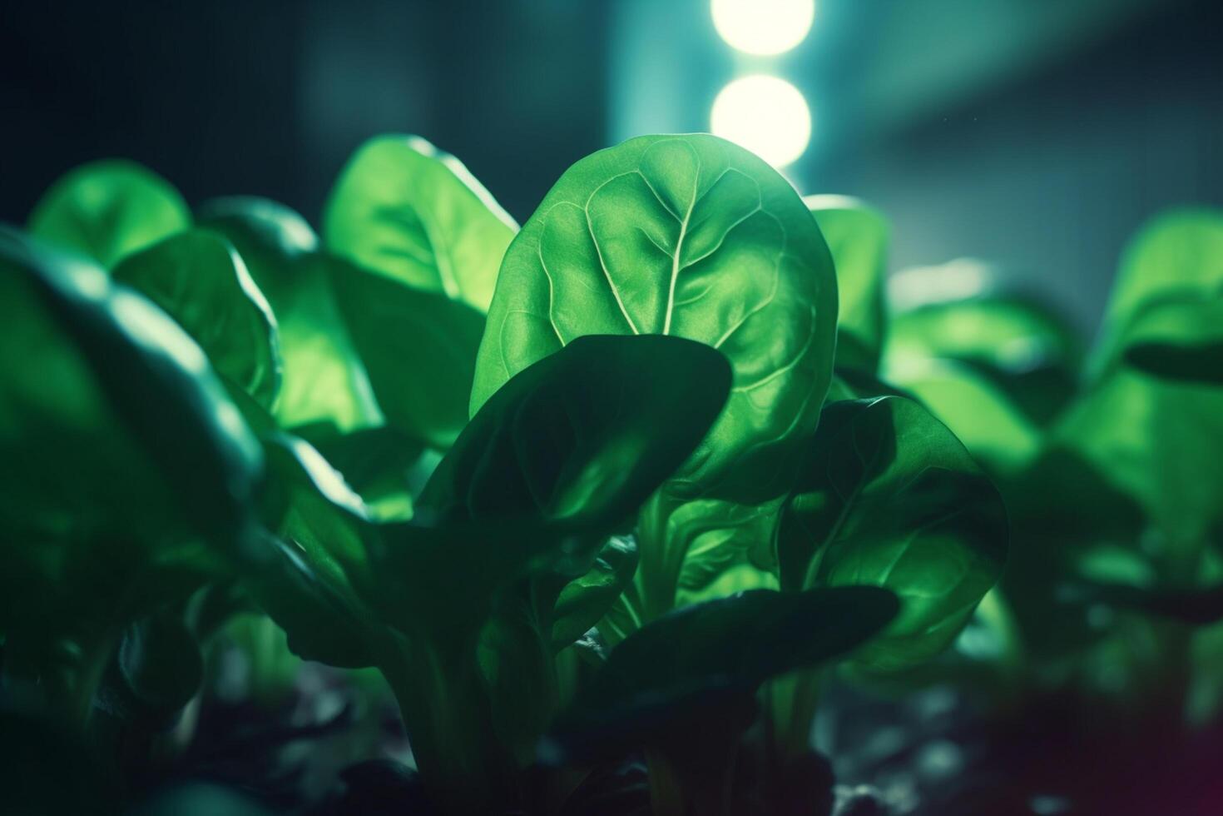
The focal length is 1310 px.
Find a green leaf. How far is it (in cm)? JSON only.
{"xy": [681, 284], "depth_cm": 21.8}
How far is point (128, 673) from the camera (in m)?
0.228
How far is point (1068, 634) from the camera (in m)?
0.308
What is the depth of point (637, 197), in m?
0.215
